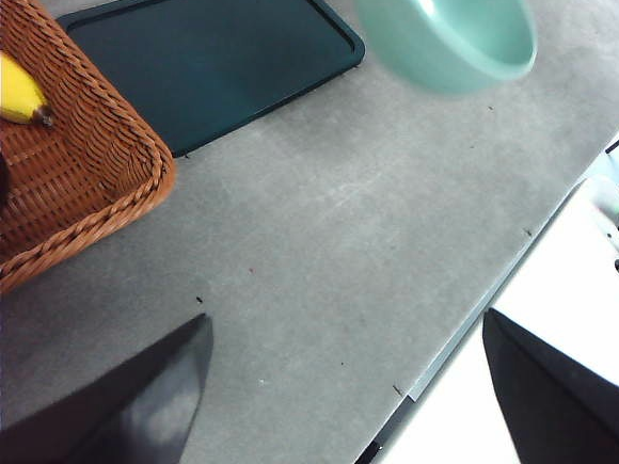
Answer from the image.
In a 1x2 grid whose cells are indexed by increasing x, which cell contains the basket @ (86,175), column 1 or column 0?

Column 0

Turning the camera which way, left or right, would succeed in moving the dark tray @ (207,52) toward the centre of the frame?

Left

If every pixel's y were replaced by height minus y, which side would the basket @ (86,175) land on, right or left?

Left

